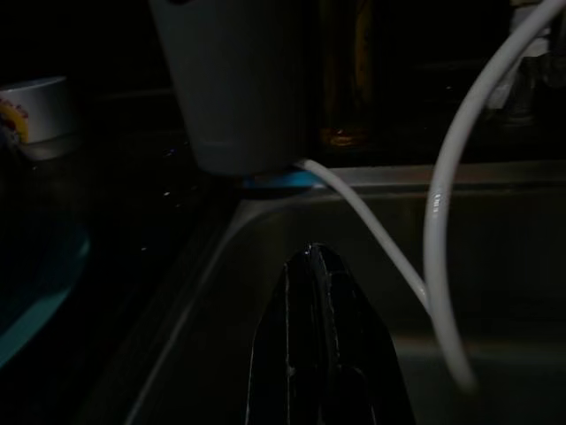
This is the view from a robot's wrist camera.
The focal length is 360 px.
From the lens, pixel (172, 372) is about 19.1 cm away.
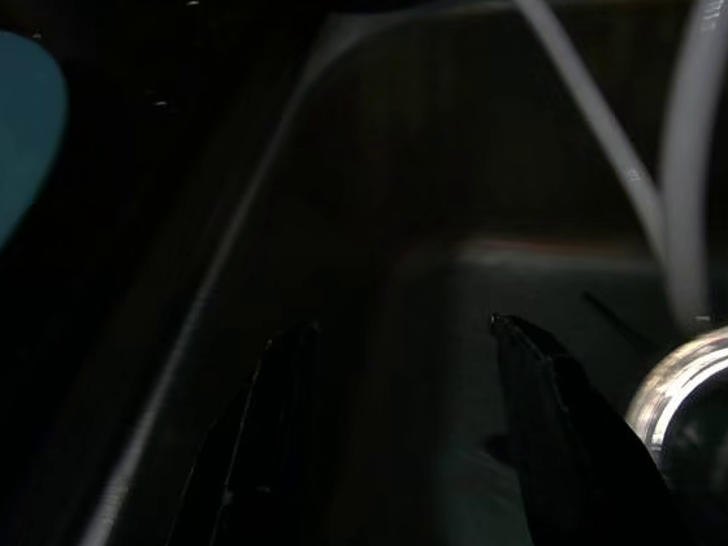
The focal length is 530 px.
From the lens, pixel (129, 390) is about 13.9 cm away.
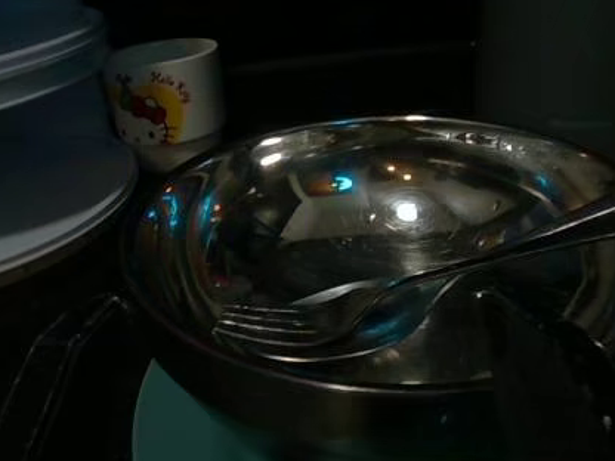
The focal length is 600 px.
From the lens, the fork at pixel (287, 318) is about 19.6 cm away.
